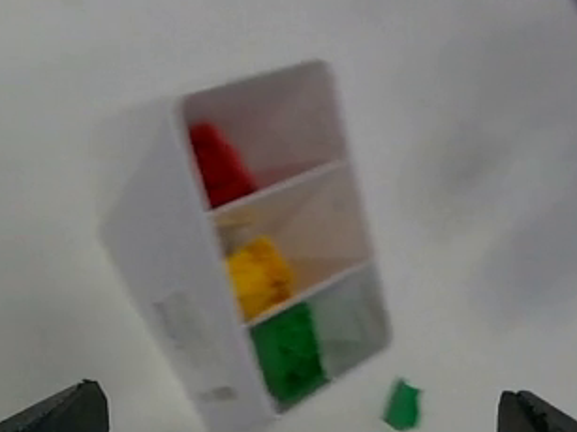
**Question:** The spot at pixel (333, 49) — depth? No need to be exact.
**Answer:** Looking through the camera, the spot at pixel (333, 49) is about 58 centimetres away.

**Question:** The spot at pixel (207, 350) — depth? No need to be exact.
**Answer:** Looking through the camera, the spot at pixel (207, 350) is about 37 centimetres away.

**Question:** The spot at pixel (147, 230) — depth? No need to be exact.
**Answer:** Looking through the camera, the spot at pixel (147, 230) is about 38 centimetres away.

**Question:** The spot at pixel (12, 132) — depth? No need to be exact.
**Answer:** Looking through the camera, the spot at pixel (12, 132) is about 43 centimetres away.

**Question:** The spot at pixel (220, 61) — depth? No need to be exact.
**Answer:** Looking through the camera, the spot at pixel (220, 61) is about 52 centimetres away.

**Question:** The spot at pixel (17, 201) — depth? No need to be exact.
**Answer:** Looking through the camera, the spot at pixel (17, 201) is about 41 centimetres away.

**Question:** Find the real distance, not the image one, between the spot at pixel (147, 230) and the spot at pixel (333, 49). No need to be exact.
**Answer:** The distance of the spot at pixel (147, 230) from the spot at pixel (333, 49) is about 26 centimetres.

